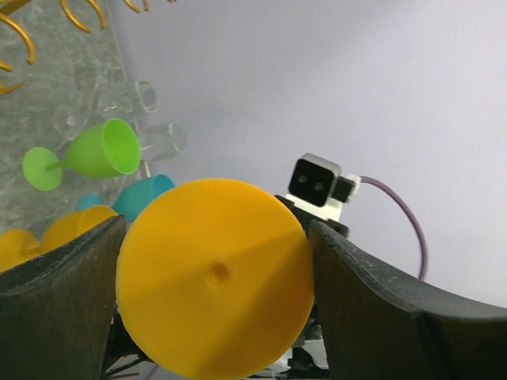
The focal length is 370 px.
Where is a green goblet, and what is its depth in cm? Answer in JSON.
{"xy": [102, 156], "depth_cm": 50.3}
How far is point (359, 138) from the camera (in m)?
0.749
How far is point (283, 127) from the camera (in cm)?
79.7
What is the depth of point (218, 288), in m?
0.131
